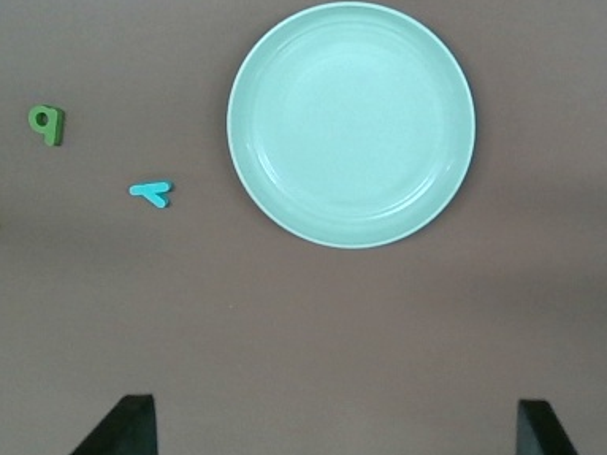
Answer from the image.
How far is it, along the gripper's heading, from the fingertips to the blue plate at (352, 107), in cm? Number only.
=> 36
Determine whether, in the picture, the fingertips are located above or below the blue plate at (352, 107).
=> below
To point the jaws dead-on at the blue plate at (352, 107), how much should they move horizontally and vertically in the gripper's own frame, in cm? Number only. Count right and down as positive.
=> (-1, -9)
